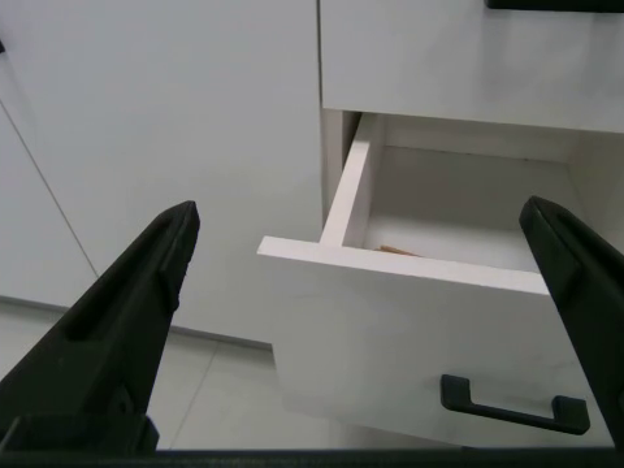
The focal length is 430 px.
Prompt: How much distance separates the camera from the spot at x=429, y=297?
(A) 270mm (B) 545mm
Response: (A) 270mm

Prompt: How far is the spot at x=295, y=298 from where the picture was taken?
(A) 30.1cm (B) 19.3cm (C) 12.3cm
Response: (A) 30.1cm

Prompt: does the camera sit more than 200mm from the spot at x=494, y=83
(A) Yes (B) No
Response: (A) Yes

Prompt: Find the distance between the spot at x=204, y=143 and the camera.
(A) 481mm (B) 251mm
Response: (A) 481mm

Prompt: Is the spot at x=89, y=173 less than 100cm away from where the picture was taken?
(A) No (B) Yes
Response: (B) Yes

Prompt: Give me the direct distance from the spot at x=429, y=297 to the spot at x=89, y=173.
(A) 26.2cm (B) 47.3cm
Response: (B) 47.3cm

